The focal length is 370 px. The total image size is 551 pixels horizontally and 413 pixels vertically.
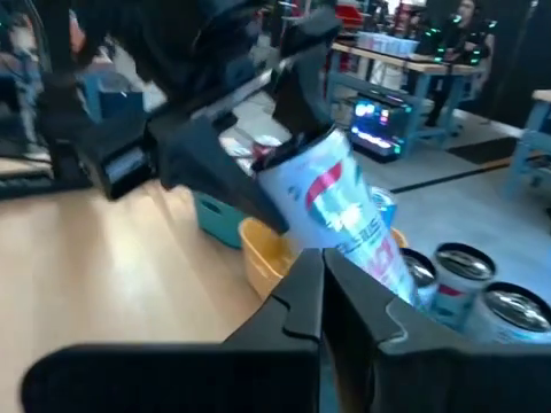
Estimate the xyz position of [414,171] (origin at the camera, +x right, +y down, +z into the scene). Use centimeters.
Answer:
(122.2, -30.7, 322.3)

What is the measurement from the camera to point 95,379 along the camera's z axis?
37mm

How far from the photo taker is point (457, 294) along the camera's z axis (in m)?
0.318

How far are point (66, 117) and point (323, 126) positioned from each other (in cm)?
51.4

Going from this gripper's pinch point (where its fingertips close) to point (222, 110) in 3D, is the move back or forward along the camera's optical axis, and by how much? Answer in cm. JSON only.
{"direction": "forward", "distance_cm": 12.3}

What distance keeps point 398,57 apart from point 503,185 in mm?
1444

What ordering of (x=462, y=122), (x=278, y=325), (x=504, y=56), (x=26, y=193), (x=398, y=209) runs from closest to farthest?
(x=278, y=325) → (x=26, y=193) → (x=398, y=209) → (x=504, y=56) → (x=462, y=122)

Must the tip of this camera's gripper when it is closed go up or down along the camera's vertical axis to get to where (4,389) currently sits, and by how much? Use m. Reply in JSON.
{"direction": "down", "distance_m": 0.154}

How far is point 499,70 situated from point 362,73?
194.0 cm

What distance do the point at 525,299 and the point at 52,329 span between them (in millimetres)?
473

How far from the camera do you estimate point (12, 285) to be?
47.5 centimetres

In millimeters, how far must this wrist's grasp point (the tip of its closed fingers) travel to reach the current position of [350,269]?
20

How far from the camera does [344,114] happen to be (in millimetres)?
4244

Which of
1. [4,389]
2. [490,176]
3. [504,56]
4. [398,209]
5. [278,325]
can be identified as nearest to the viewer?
[278,325]

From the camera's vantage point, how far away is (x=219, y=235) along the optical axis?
590mm

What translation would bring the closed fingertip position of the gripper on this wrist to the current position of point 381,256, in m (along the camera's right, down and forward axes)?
(0.048, 0.011, 0.108)

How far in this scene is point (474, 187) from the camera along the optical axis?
3.038 meters

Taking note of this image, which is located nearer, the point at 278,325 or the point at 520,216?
the point at 278,325

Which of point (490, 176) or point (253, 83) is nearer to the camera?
point (253, 83)

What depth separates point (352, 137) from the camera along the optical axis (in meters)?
3.610

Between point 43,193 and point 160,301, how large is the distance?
363mm

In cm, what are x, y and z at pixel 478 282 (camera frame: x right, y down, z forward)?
(17.4, 6.5, 31.3)

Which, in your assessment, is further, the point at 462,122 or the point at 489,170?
the point at 462,122

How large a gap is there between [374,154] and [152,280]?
10.484 ft

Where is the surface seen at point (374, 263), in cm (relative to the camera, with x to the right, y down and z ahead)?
(5.7, 3.3, 21.3)

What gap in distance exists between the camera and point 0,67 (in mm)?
1706

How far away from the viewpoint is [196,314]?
460 millimetres
